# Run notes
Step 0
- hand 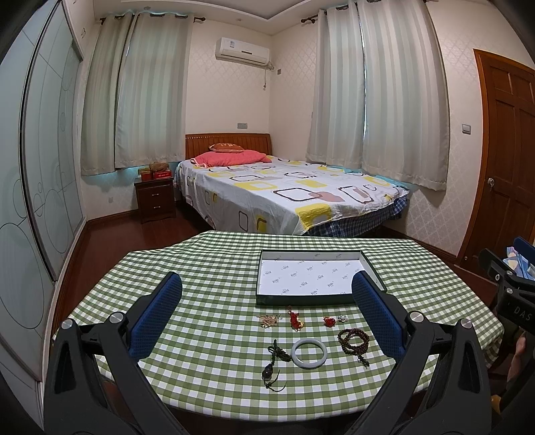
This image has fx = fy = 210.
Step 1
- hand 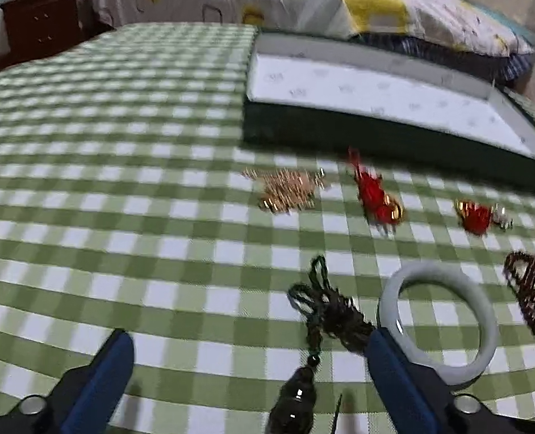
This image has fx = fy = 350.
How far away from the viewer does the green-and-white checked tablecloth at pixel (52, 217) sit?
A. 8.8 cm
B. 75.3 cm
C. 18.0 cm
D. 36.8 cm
C
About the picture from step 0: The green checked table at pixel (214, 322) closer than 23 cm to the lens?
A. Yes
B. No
B
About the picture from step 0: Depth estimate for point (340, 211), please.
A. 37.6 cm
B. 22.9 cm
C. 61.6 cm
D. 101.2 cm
D
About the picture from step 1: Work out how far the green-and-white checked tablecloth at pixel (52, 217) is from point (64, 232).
1.8 cm
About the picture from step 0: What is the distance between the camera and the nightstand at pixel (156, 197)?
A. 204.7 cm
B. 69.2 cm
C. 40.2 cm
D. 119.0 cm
A
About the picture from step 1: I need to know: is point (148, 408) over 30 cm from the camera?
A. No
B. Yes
A
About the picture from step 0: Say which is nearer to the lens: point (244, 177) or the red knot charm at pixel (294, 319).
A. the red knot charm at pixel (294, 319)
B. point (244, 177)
A
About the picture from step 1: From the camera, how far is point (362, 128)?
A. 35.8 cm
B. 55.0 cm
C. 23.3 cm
C
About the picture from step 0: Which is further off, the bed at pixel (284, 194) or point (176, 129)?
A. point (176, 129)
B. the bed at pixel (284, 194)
A
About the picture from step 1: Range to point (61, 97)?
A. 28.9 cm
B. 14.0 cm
A
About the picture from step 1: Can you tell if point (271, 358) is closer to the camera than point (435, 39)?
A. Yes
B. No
A
